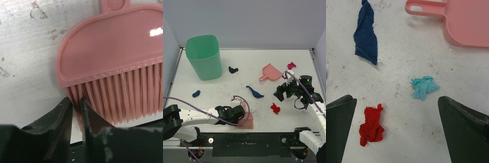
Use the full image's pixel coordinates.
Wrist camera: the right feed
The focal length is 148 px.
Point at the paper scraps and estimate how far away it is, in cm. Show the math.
Location: (371, 126)
Edges: (370, 106), (372, 142)
Size in the image = √((372 − 370)² + (142 − 106)²) = 36 px
Physical size ≈ 6.5 cm
Depth = focal length × physical size / size in the image = 148 × 6.5 / 36 = 26.7 cm
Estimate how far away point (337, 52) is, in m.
0.310
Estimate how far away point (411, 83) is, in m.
0.280
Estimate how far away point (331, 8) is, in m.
0.324
